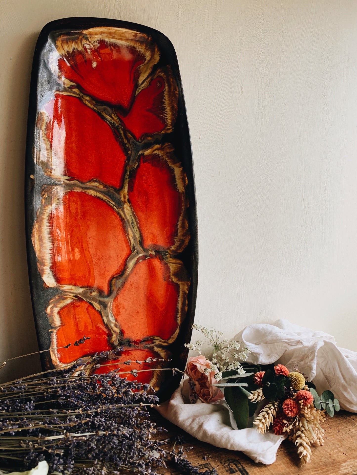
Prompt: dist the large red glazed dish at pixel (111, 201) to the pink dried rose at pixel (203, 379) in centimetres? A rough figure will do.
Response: 26

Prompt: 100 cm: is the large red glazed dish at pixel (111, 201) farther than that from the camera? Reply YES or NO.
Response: NO

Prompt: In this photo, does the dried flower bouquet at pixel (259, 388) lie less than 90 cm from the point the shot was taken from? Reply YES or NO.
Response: YES

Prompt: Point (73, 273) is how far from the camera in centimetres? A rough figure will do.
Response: 56

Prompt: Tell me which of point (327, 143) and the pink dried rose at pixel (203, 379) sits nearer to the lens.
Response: pink dried rose at pixel (203, 379)

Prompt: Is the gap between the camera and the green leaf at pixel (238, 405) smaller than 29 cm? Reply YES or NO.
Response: NO

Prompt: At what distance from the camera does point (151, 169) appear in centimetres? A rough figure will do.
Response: 58

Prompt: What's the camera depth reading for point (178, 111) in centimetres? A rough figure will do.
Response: 57

